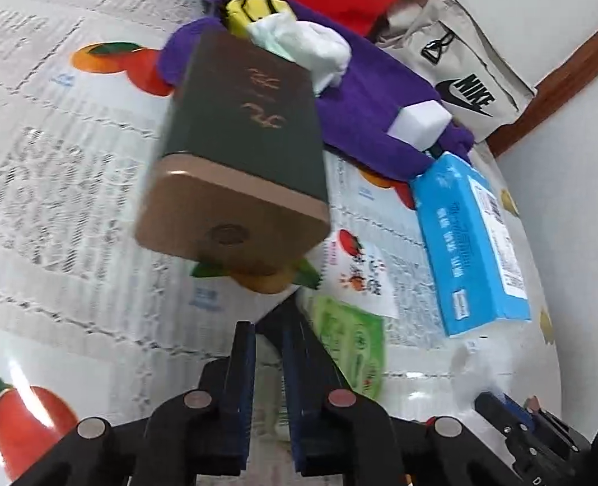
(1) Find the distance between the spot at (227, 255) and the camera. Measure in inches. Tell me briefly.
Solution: The spot at (227, 255) is at a depth of 6.6in.
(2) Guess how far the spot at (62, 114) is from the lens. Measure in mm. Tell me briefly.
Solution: Seen from the camera, the spot at (62, 114) lies at a depth of 157mm.
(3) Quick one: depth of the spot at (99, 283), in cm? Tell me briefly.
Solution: The spot at (99, 283) is at a depth of 13.6cm.
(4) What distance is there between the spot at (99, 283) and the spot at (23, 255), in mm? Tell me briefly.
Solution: The distance from the spot at (99, 283) to the spot at (23, 255) is 40mm.
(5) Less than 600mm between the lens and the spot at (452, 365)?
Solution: yep
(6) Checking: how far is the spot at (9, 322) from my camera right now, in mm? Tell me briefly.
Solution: The camera is separated from the spot at (9, 322) by 102mm.
